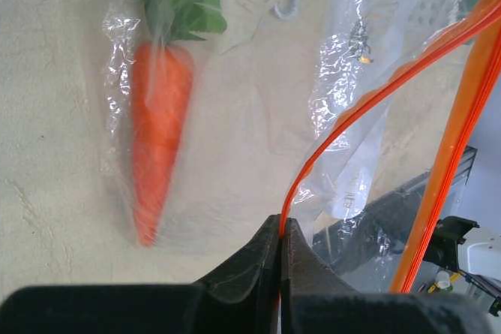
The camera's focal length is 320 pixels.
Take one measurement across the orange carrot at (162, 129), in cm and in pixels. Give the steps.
True span ~ 15.1 cm
Opposite edges: (162, 45), (162, 209)
Span in the image = 209 - 45 = 164 px
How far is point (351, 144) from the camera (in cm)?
46.3
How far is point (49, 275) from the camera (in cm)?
27.3
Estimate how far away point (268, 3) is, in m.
0.29
